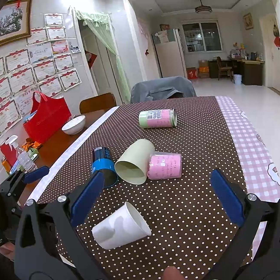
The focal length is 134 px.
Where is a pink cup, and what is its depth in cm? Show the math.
Position in the image: (165, 166)
Edges: (148, 165), (181, 166)
Span in the image = √((181 − 148)² + (166 − 165)²) = 33 px
Actual span ≈ 6.9 cm
Distance from the camera = focal length × actual span ÷ span in the image = 134 × 6.9 ÷ 33 = 28.0 cm
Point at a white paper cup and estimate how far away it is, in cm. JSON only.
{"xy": [121, 226], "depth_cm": 15.1}
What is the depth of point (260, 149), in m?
0.293
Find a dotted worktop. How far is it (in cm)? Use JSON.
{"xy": [178, 204], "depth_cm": 23.8}
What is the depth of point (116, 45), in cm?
197.8
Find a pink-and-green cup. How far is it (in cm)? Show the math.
Position in the image: (157, 118)
Edges: (138, 120), (176, 117)
Span in the image = √((176 − 138)² + (120 − 117)²) = 38 px
Actual span ≈ 14.0 cm
Distance from the camera = focal length × actual span ÷ span in the image = 134 × 14.0 ÷ 38 = 49.4 cm
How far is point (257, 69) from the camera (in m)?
2.614
